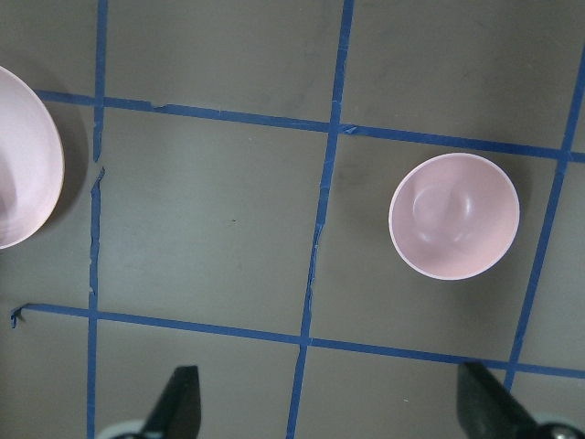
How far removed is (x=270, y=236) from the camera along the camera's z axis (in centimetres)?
45.9

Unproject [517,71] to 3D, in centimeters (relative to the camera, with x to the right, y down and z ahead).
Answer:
(21.9, -14.6, 41.4)

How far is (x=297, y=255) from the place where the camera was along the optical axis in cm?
46.2

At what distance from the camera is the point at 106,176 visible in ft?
1.484

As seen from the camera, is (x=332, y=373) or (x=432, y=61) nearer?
(x=432, y=61)

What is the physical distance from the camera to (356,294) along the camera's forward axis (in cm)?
46.9

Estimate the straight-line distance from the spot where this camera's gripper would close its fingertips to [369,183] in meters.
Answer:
0.307

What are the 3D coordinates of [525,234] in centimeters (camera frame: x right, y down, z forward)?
(24.5, 1.4, 44.8)

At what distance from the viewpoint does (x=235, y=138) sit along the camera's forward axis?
438 millimetres

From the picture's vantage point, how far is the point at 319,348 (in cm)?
48.4

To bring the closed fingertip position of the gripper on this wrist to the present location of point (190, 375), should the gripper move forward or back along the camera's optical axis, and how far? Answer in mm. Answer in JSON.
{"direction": "back", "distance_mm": 21}

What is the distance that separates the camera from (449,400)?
1.607 feet

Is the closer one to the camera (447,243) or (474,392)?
(474,392)

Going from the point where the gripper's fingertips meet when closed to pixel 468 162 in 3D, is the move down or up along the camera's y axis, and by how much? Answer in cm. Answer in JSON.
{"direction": "up", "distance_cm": 11.3}

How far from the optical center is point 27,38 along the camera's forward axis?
0.427 m

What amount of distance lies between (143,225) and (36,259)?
0.133 metres

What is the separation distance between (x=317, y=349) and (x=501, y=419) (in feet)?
1.254

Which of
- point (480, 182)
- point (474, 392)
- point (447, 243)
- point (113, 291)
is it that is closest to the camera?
point (474, 392)

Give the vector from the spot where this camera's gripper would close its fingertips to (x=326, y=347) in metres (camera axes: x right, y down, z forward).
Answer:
(0.025, 0.086, 0.322)

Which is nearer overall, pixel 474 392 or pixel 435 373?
pixel 474 392

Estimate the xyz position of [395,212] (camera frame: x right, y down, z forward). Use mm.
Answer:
(99, -8, 413)

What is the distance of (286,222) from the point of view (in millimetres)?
455

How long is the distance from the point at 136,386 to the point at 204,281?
6.26 inches

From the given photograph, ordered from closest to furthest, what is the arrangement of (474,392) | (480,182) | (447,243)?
(474,392)
(480,182)
(447,243)

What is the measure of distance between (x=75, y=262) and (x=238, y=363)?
216 millimetres

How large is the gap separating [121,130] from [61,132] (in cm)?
6.4

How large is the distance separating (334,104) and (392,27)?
0.091 metres
